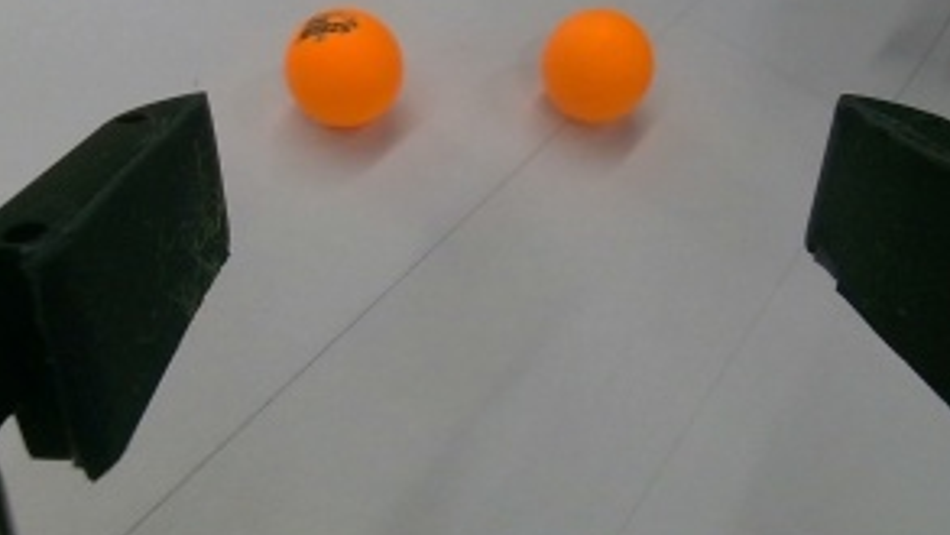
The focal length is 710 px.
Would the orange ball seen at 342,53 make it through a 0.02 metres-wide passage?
nope
